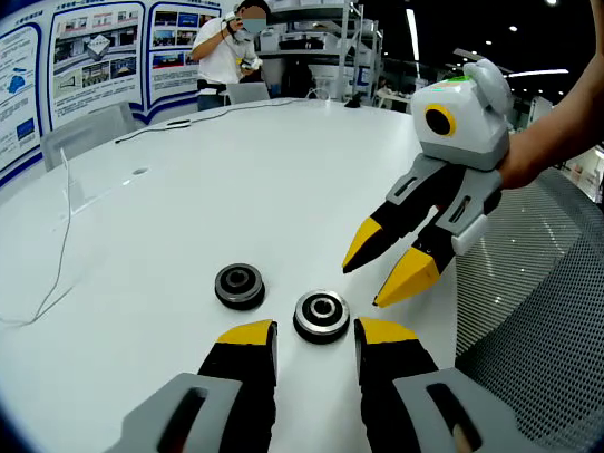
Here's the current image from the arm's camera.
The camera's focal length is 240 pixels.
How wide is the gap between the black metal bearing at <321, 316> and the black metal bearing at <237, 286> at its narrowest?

1.3 inches

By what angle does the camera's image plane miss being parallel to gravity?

36°

